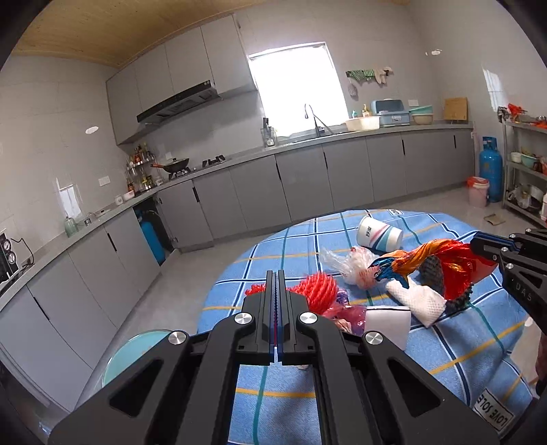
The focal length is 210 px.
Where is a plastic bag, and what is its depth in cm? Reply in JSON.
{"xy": [354, 269], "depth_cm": 31.6}
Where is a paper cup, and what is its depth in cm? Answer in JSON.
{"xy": [375, 233], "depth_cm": 39.7}
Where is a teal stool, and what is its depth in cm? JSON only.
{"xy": [135, 346], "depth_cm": 33.6}
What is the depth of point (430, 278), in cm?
27.5
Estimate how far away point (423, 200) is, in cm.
189.7
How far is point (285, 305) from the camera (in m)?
0.092
